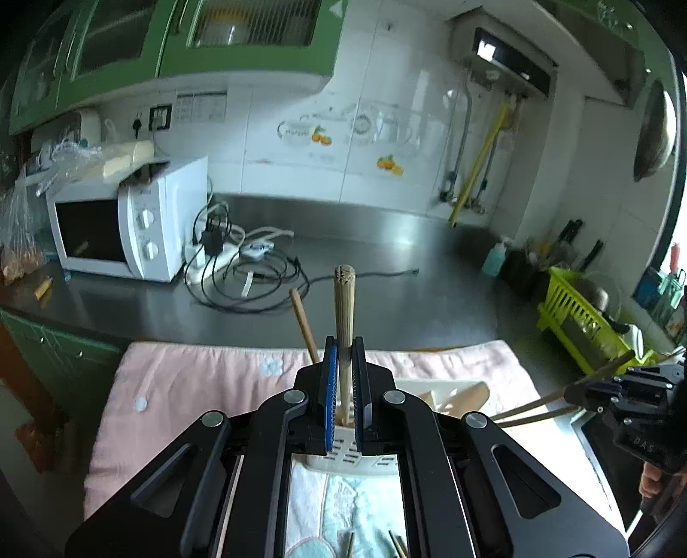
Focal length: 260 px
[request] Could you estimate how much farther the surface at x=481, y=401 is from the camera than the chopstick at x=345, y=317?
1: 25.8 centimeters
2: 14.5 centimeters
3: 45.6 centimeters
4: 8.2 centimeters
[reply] 2: 14.5 centimeters
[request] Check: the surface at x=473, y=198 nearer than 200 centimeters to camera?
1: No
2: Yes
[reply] 2: Yes
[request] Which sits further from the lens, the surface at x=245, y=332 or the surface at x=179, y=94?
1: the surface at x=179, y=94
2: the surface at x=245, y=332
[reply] 1: the surface at x=179, y=94
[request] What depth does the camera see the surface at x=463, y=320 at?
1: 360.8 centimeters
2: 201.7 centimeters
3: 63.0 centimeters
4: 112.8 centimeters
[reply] 3: 63.0 centimeters
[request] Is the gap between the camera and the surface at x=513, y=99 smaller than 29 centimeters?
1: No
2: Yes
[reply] 1: No
